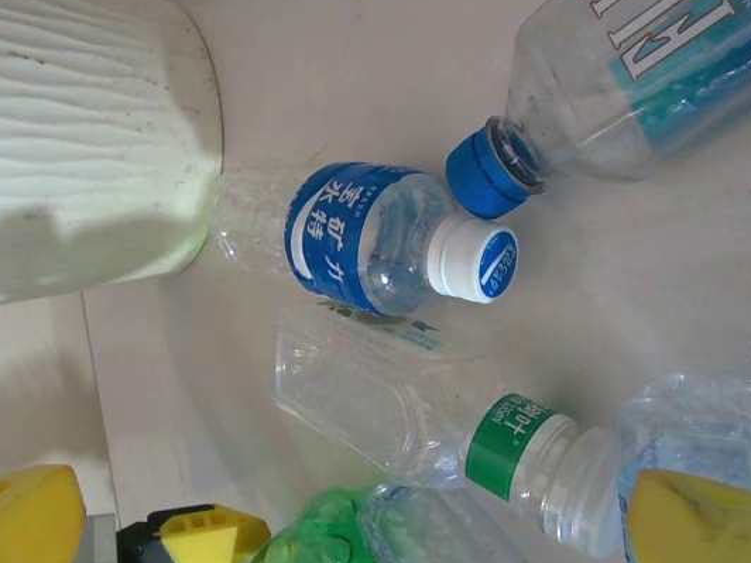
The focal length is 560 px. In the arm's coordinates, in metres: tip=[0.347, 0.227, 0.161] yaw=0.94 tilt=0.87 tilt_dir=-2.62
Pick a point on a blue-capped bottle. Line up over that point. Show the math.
Blue-capped bottle: pixel (634, 57)
Where the gripper would land: (663, 352)
Offset right in the image ≈ 0.005 m (as if seen from straight overhead; perspective puts the point's pixel left of the landing spot)
Offset up in the image ≈ 0.087 m
Image right, in the arm's axes = (cos(yaw), sin(yaw)) = (cos(0.94), sin(0.94)) = (0.590, 0.808)
Image up, in the arm's axes = (-sin(yaw), cos(yaw)) = (-0.808, 0.590)
Move = offset right × image right + offset up × image up = 0.005 × (0.590, 0.808) + 0.087 × (-0.808, 0.590) = (-0.067, 0.055) m
New position = tip + move = (0.347, 0.227) + (-0.067, 0.055) = (0.280, 0.282) m
Length of the move = √((-0.067)² + 0.055²) = 0.087 m
Lined up before moving (within 0.02 m)? 0.087 ≥ 0.02, so no
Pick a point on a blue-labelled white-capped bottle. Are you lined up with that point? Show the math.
Blue-labelled white-capped bottle: pixel (357, 240)
Where the gripper would land: (663, 352)
Offset right in the image ≈ -0.089 m
Offset up in the image ≈ 0.037 m
Image right, in the arm's axes = (cos(yaw), sin(yaw)) = (cos(0.94), sin(0.94)) = (0.590, 0.808)
Image up, in the arm's axes = (-sin(yaw), cos(yaw)) = (-0.808, 0.590)
Move = offset right × image right + offset up × image up = -0.089 × (0.590, 0.808) + 0.037 × (-0.808, 0.590) = (-0.082, -0.050) m
New position = tip + move = (0.347, 0.227) + (-0.082, -0.050) = (0.265, 0.177) m
Length of the move = √((-0.082)² + (-0.050)²) = 0.096 m
Lined up (within 0.02 m)? 0.096 ≥ 0.02, so no
